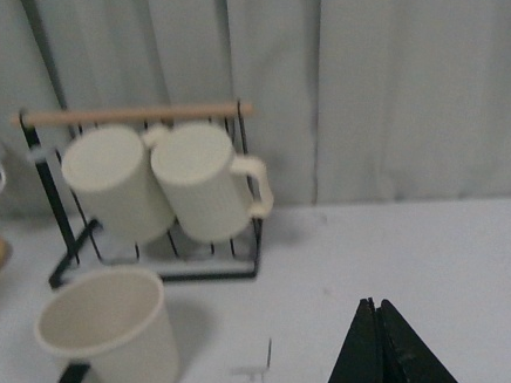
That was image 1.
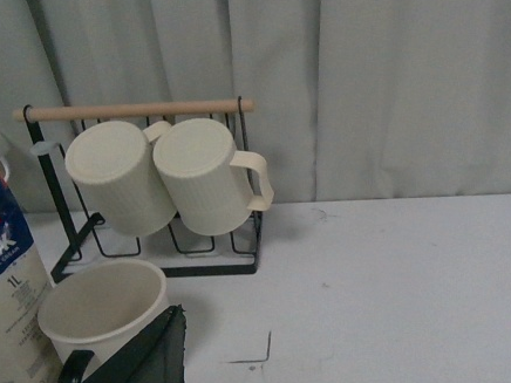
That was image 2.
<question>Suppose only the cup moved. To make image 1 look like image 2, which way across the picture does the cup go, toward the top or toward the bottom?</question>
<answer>toward the top</answer>
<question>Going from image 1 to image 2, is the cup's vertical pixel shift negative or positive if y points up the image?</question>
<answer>positive</answer>
